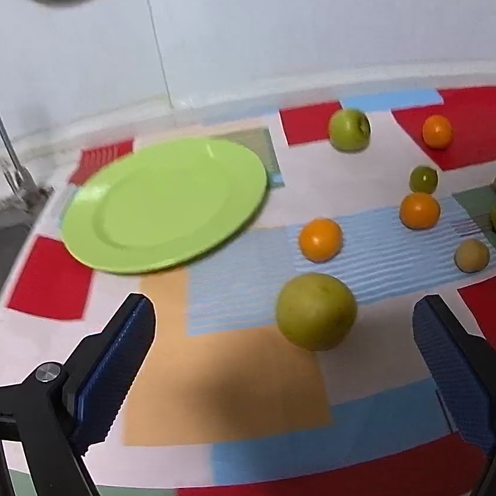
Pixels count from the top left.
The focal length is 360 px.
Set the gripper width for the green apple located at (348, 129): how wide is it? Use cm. 4.8 cm
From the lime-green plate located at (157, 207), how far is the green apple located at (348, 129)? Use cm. 22.2 cm
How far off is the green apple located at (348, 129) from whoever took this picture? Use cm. 39.6 cm
